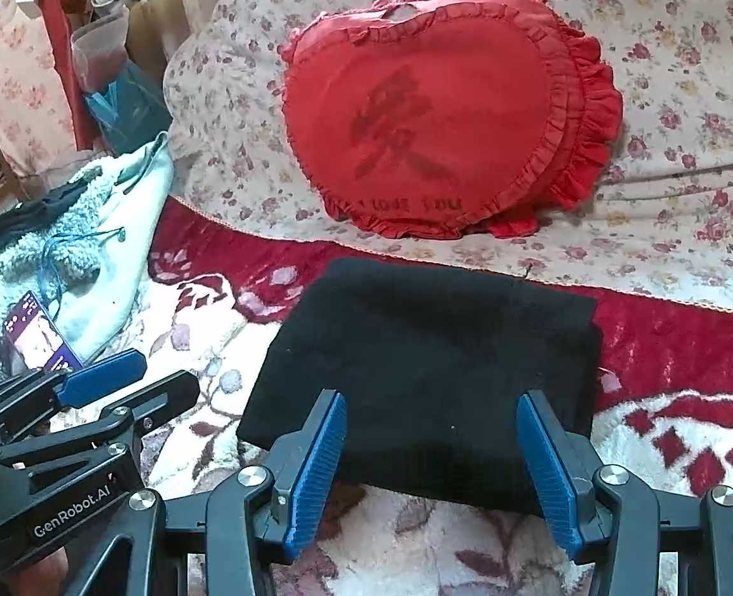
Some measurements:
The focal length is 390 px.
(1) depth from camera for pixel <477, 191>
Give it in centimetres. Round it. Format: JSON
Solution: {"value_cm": 40}
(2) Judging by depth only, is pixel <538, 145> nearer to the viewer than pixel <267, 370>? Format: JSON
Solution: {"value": false}
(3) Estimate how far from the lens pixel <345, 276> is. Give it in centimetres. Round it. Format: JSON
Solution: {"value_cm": 28}
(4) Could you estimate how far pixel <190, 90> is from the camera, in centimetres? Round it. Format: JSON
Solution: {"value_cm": 75}
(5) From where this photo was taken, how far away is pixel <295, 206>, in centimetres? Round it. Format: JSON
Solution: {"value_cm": 64}
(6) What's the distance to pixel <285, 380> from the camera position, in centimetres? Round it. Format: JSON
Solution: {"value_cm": 24}
